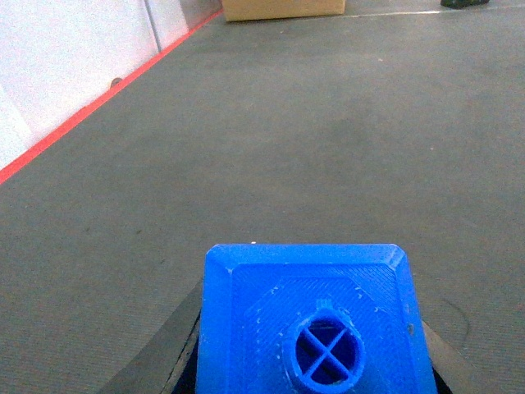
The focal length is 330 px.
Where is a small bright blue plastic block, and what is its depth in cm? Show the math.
Pixel: (308, 319)
Opposite edges: (201, 319), (420, 319)
Span in the image = 420 - 201 = 219 px
Actual span ≈ 4.5 cm
Distance from the camera = focal length · actual span / span in the image = 330 · 4.5 / 219 = 6.8 cm
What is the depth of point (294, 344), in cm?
6.2
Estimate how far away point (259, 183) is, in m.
0.455
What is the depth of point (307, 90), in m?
0.692
